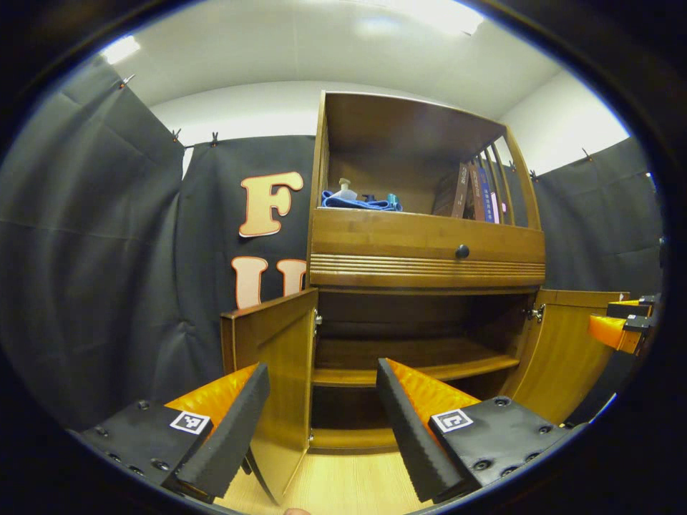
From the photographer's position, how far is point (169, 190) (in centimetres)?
74.6

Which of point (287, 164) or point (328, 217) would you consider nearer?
point (328, 217)

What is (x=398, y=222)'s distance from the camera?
39.8 centimetres

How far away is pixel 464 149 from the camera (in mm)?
658

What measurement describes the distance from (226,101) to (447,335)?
1.802 meters

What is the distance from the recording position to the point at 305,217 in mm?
876

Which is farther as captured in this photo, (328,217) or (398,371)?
(328,217)

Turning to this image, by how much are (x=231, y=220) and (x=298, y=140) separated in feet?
1.709

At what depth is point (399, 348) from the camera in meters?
0.589

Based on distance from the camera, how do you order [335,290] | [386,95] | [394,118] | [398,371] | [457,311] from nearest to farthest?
[398,371] → [335,290] → [386,95] → [394,118] → [457,311]

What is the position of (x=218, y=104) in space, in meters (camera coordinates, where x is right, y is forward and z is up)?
(-0.755, 0.969, 1.121)

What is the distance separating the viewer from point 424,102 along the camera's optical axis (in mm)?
473

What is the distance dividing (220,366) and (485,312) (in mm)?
1115

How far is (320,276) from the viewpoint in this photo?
0.384 metres

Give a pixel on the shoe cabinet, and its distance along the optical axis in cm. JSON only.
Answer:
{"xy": [426, 261], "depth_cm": 39.1}

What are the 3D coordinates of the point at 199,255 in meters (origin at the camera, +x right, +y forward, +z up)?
(-0.617, 0.842, 0.011)

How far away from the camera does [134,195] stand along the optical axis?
20.96 inches

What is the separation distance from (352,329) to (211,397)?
0.646 metres
